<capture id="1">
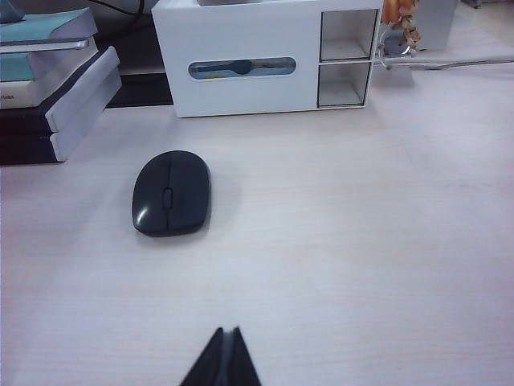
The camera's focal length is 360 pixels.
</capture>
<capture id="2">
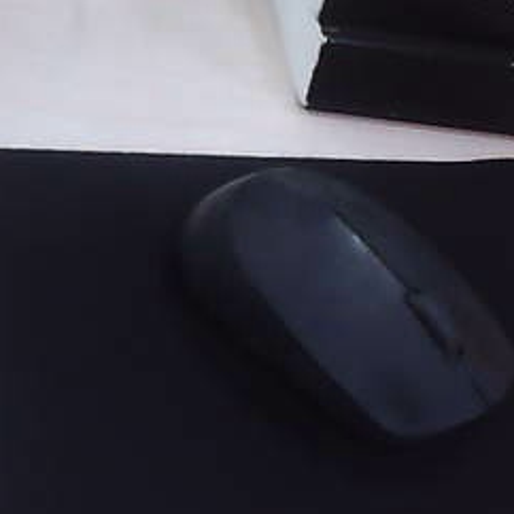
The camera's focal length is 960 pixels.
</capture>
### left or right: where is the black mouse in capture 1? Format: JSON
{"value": "left"}

